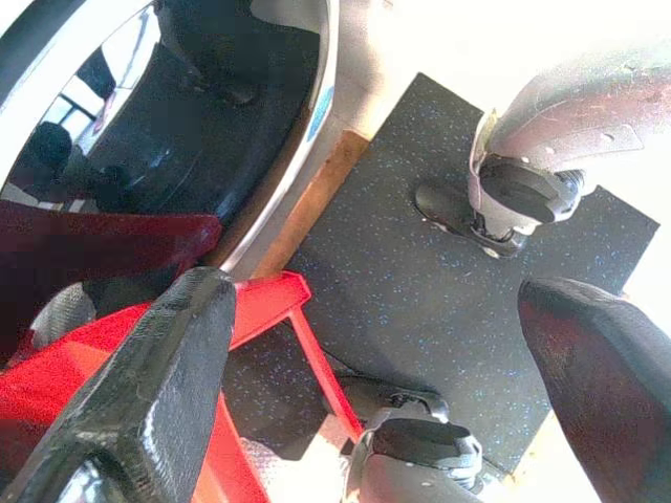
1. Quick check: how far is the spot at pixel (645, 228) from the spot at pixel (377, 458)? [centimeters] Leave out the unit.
62.7
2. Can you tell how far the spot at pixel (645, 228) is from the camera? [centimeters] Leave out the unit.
68.7
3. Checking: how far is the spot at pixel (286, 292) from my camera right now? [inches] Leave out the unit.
22.3
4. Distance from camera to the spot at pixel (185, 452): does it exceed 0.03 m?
yes
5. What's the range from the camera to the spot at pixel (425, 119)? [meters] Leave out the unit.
0.713
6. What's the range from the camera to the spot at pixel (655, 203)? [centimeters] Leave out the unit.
69.5
